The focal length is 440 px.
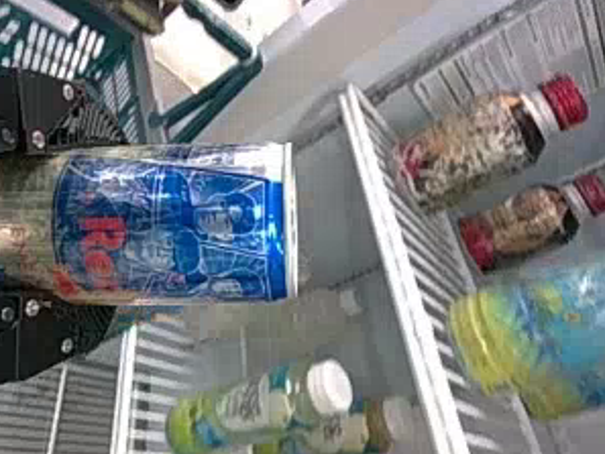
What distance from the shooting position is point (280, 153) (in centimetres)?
13.8

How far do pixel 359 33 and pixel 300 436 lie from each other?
0.387 meters

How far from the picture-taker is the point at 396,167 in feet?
1.163

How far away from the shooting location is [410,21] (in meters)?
0.352

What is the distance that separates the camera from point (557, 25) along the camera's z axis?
14.64 inches

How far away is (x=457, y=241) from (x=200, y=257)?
364mm

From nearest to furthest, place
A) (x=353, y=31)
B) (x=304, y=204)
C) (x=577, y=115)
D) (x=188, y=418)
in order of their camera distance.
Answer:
(x=577, y=115) → (x=353, y=31) → (x=188, y=418) → (x=304, y=204)

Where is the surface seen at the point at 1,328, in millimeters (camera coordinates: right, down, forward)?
(-85, 29, 117)

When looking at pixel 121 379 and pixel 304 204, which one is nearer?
pixel 121 379

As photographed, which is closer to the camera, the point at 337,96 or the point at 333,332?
the point at 337,96

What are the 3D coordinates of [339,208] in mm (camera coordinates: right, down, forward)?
(42, -22, 530)

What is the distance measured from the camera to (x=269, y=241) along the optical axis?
0.414ft

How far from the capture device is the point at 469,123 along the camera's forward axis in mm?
329

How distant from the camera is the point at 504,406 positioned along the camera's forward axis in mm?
348

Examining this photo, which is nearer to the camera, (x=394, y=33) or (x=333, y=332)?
(x=394, y=33)

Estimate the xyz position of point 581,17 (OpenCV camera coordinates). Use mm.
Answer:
(221, -168, 369)

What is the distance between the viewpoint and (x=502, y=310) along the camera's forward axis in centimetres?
27.6

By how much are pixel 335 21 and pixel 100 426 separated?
831mm

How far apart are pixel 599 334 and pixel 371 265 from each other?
40.0cm

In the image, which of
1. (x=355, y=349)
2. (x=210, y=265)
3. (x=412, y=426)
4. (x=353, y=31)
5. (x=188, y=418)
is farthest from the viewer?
(x=355, y=349)

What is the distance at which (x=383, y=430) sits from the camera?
424mm

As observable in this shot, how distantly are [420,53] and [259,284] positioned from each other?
1.035 ft

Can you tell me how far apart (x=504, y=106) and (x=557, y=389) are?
21.8 cm
